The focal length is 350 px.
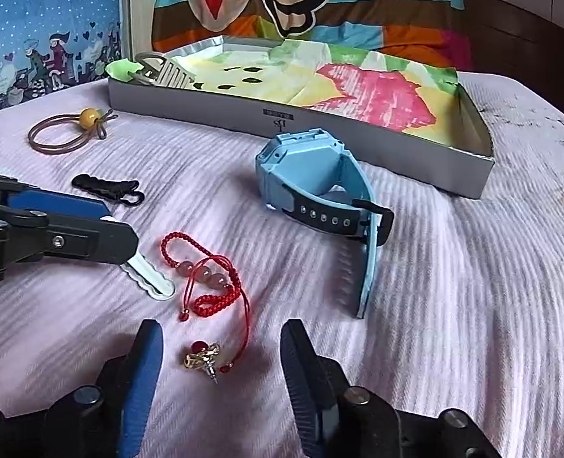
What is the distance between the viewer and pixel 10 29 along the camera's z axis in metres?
0.609

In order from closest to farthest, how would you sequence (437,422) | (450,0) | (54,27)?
(437,422)
(54,27)
(450,0)

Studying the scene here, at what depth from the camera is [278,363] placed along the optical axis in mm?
126

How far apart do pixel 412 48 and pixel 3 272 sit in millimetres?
1415

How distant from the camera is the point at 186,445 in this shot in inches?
3.69

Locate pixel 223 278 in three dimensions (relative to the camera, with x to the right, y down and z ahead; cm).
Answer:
(-2.7, 2.3, 16.0)

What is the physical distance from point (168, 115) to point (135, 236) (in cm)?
17.3

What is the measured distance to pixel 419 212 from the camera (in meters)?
0.193

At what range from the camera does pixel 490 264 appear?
0.157 meters

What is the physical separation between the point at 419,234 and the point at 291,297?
0.080m

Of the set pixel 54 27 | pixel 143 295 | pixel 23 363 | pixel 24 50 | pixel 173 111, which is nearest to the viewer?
pixel 23 363

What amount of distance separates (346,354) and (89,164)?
0.661 ft

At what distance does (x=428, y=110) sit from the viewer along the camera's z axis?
361mm

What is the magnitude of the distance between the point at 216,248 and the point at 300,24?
4.513 feet

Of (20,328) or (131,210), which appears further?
(131,210)

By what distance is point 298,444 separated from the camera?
0.325 ft

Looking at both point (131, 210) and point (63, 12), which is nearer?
point (131, 210)

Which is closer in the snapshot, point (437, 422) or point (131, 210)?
point (437, 422)

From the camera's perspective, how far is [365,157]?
0.246 meters

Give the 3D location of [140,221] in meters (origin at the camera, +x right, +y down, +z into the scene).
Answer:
(-0.077, -0.005, 0.180)

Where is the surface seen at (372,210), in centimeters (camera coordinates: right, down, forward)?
(4.4, -0.9, 16.5)

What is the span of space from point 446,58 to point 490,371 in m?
1.427

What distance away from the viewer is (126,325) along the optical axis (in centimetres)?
12.9
